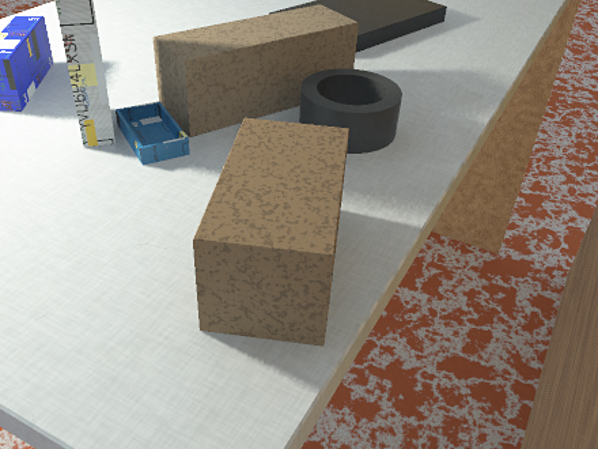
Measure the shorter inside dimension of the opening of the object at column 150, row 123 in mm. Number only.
43
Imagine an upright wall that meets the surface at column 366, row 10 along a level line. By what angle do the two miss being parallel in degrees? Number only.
90
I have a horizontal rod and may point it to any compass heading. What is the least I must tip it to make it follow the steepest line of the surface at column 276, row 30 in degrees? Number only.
0
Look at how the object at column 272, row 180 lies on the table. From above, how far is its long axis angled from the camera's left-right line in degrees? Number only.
83
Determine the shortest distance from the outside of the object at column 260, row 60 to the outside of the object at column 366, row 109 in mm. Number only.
17
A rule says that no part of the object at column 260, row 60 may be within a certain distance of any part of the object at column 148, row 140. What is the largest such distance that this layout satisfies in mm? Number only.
5
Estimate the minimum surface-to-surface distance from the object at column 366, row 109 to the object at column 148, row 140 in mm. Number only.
127
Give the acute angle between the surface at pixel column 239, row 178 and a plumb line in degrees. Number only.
90
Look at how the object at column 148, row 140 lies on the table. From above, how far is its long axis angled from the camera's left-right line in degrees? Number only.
61
